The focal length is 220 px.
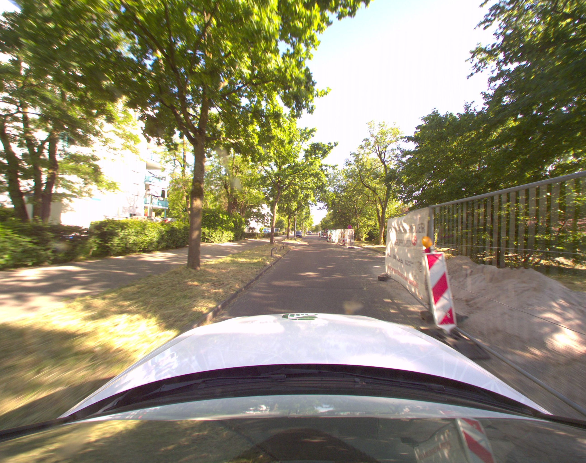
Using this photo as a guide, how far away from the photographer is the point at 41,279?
5.32 metres

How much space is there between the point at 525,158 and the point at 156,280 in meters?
12.2

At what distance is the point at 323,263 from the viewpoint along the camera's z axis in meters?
10.6

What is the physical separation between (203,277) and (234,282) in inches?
34.5

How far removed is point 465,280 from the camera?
563 centimetres

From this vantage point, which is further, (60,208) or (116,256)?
(60,208)

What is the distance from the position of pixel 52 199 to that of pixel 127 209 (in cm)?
1610

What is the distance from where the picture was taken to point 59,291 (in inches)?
180

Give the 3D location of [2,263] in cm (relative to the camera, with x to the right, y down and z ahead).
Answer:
(-791, 87, 589)

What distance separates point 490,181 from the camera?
9.65 m

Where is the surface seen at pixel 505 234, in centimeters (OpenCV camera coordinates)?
(874, 16, 920)

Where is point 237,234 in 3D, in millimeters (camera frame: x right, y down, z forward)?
(-6309, 456, 23232)

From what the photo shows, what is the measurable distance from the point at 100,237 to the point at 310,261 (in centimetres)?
913

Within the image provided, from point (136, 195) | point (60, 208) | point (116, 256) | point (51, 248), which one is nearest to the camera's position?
point (51, 248)

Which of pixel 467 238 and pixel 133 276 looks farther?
pixel 467 238

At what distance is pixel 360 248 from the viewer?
22566 mm

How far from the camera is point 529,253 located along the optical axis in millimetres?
9793

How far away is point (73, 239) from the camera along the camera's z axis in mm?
7477

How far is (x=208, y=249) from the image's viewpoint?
47.0ft

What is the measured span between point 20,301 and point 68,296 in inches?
24.2

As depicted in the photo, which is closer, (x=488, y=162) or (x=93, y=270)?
(x=93, y=270)

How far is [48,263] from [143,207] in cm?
2341

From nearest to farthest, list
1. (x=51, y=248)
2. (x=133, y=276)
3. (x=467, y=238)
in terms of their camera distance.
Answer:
(x=133, y=276) < (x=51, y=248) < (x=467, y=238)
